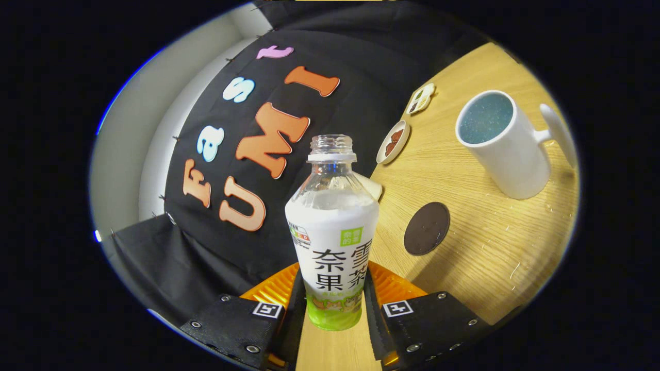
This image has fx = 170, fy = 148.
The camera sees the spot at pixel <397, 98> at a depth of 670 millimetres.
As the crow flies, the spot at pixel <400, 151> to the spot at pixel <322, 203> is 467 millimetres.
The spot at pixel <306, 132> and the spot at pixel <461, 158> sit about 650 millimetres from each other.
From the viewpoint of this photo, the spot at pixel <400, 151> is 476 millimetres away.
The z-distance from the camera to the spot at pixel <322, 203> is 86 millimetres.
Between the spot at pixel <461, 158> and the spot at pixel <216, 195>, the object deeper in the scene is the spot at pixel <216, 195>.
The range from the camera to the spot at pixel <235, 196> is 787 millimetres.
